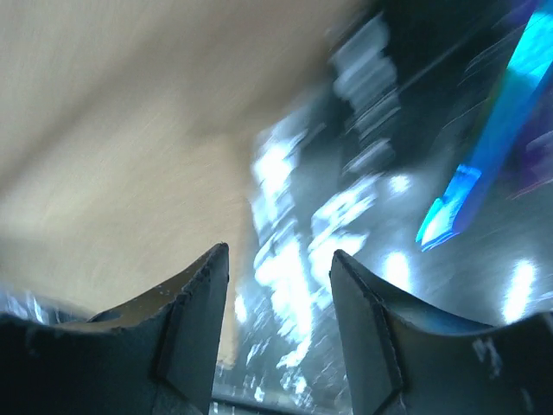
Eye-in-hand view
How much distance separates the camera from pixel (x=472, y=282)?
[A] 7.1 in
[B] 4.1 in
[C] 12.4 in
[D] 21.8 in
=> A
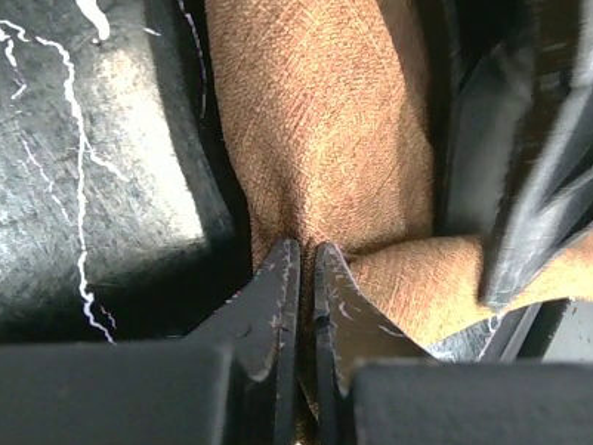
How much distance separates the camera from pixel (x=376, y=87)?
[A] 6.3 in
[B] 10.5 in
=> A
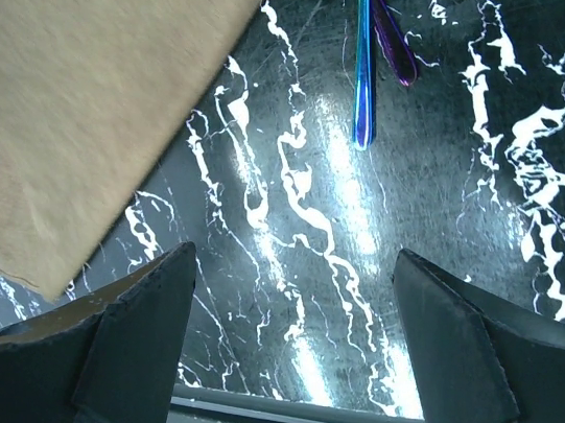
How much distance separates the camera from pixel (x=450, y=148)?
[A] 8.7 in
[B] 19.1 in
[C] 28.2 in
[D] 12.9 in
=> A
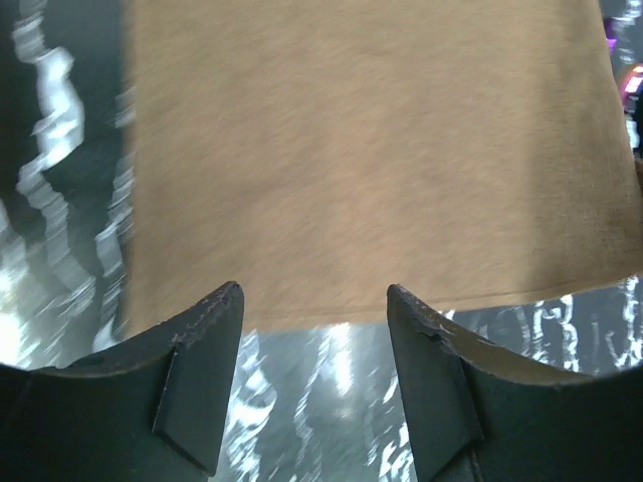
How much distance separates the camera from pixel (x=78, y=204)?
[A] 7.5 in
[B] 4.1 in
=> A
